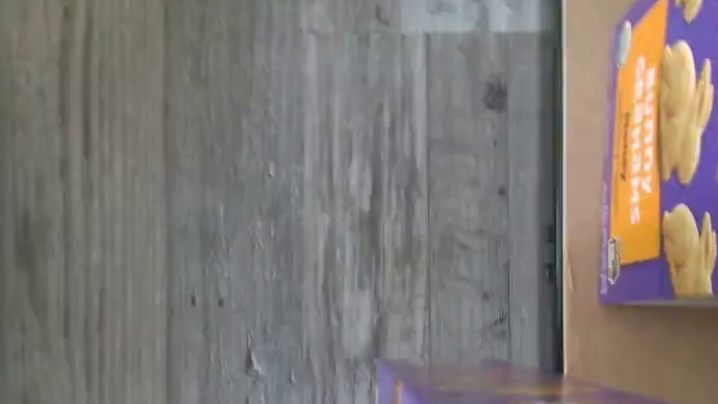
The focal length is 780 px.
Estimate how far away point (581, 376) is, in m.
0.390
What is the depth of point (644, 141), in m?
0.326
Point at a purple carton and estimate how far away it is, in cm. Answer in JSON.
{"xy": [679, 184], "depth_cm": 28.7}
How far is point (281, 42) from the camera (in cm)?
46.6
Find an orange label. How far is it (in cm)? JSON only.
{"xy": [635, 168], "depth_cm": 33.5}
